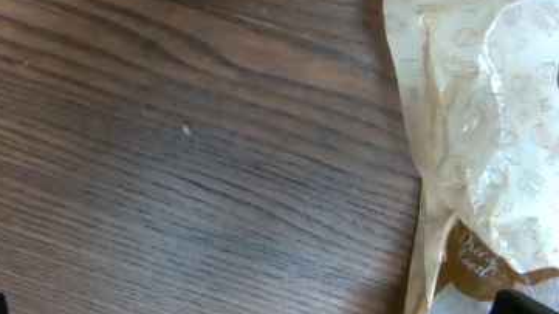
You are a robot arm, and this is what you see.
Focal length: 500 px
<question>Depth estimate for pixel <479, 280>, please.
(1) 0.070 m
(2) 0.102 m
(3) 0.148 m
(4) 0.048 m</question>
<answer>(3) 0.148 m</answer>
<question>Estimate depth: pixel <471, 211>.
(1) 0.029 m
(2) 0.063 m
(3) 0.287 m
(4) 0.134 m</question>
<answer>(4) 0.134 m</answer>
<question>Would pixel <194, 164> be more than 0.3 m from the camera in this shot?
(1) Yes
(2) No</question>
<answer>(2) No</answer>
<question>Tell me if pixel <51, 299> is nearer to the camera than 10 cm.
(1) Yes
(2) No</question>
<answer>(2) No</answer>
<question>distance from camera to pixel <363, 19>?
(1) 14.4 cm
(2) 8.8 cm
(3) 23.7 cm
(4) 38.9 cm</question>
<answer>(1) 14.4 cm</answer>
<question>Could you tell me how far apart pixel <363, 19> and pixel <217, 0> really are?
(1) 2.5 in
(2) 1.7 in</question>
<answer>(2) 1.7 in</answer>
